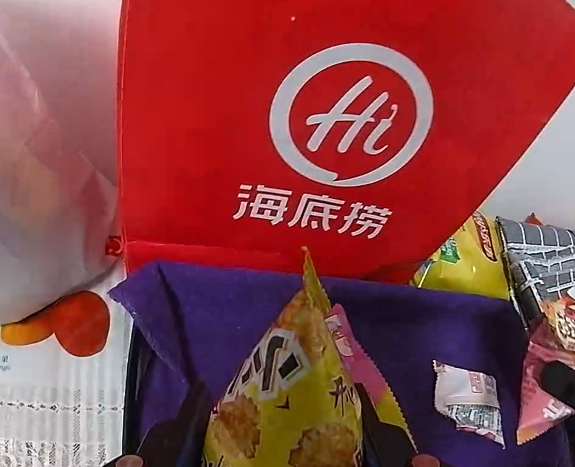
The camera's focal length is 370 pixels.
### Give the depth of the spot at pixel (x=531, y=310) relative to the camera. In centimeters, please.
30.2 cm.

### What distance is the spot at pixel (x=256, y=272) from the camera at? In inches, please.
9.7 in.

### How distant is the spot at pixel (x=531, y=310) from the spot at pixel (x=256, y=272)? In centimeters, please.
26.8 cm.

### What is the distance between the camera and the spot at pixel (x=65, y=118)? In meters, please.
0.245 m.

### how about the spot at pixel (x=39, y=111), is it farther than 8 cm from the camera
Yes.

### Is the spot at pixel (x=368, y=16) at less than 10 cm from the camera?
No.

